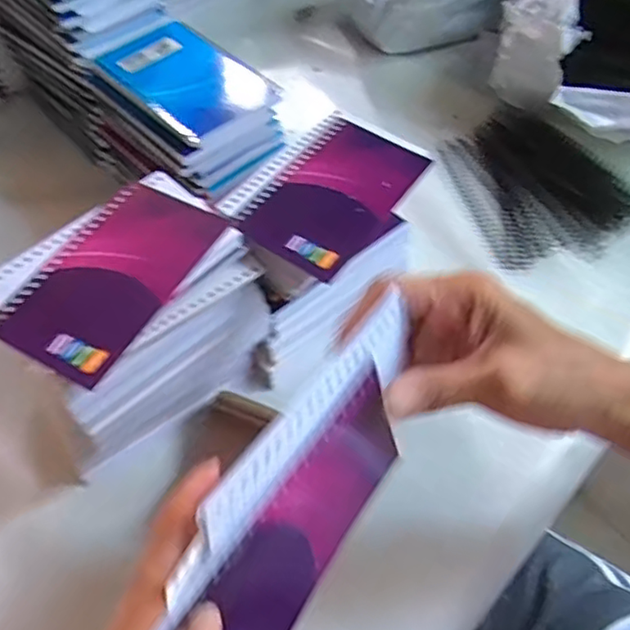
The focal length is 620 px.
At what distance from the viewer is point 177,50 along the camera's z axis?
1.589 feet

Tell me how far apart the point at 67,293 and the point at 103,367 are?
55 mm

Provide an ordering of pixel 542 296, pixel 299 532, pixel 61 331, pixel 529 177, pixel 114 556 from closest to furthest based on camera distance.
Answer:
pixel 299 532 < pixel 61 331 < pixel 114 556 < pixel 542 296 < pixel 529 177

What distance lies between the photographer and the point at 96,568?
37.5cm

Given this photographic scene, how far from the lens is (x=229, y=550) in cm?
22.2

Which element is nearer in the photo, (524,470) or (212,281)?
(212,281)

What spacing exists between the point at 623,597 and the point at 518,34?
0.488 m

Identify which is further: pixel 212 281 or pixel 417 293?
pixel 212 281

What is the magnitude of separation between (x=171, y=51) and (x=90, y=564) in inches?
14.64

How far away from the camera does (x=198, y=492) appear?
220 millimetres

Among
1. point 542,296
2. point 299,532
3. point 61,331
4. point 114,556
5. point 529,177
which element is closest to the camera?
point 299,532

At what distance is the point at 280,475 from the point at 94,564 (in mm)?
202

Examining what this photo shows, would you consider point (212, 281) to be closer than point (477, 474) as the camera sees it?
Yes

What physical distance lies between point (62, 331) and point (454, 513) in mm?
258

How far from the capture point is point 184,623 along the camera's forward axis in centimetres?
21.5

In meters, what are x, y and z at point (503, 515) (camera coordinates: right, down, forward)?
(0.118, 0.125, 0.403)

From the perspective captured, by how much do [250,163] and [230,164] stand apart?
0.058 feet

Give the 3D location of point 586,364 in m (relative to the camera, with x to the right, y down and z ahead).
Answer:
(0.122, 0.022, 0.282)

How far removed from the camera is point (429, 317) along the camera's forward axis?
289 mm

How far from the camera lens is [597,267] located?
0.516 meters

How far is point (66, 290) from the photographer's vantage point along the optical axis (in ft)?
1.152

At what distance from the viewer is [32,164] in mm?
568

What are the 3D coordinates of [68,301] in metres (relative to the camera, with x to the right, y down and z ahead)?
(-0.137, -0.008, 0.347)
